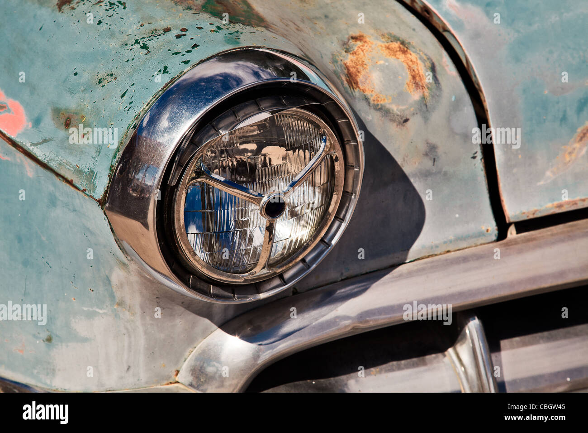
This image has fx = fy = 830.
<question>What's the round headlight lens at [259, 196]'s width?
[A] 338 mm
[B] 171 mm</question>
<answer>B</answer>
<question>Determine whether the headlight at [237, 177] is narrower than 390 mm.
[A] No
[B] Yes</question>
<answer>B</answer>
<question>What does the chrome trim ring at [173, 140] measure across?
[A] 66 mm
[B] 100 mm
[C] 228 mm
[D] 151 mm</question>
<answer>C</answer>
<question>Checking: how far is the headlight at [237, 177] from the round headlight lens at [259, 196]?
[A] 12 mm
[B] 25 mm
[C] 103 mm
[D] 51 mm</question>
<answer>B</answer>
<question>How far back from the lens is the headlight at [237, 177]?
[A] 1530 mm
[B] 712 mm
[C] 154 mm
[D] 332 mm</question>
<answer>B</answer>
